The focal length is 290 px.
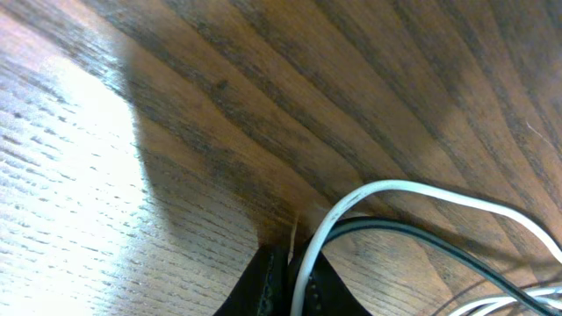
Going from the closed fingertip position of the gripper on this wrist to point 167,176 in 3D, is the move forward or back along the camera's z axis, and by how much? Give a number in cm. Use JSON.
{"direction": "back", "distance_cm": 2.0}

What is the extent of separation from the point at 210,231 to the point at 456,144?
0.262 ft

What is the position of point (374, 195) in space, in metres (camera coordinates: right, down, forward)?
(0.029, 0.012, 0.091)

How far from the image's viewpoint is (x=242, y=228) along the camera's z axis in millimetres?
88

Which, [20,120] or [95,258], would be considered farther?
[95,258]

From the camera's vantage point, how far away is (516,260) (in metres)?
0.126

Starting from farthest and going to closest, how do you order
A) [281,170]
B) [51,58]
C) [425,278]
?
[425,278], [281,170], [51,58]

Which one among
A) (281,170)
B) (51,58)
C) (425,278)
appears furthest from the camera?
(425,278)

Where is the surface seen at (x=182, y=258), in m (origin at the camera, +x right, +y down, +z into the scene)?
(-0.032, 0.032, 0.090)

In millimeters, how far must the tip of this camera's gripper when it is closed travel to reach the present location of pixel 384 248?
39

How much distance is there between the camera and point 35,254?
0.262 feet

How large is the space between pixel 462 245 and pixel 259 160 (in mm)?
92

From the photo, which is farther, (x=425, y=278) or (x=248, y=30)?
(x=425, y=278)

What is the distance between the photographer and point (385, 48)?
6.9 centimetres

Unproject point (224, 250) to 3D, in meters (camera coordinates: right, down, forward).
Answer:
(-0.019, 0.030, 0.092)

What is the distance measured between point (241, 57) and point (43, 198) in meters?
0.062

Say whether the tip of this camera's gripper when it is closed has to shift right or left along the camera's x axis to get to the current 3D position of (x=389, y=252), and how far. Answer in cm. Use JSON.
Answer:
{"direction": "right", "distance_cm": 4.1}

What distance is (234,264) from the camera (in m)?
0.096

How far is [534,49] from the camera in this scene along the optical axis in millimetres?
76

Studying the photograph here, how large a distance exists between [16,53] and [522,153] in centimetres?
13.9

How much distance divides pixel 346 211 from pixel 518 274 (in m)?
0.105

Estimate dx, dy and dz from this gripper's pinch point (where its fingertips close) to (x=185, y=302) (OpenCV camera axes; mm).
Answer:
(-34, 17, 5)

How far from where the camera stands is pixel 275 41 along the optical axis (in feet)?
0.208

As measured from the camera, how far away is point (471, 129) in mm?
85

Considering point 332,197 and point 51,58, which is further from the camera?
point 332,197

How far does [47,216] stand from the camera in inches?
2.93
